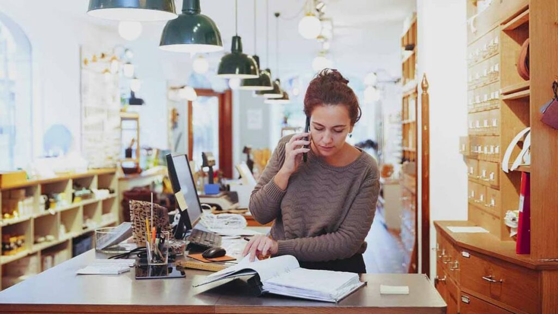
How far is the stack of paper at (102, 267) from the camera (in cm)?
268.2
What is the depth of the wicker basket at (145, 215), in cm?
308.0
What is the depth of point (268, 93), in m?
8.422
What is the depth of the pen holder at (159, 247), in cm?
270.1
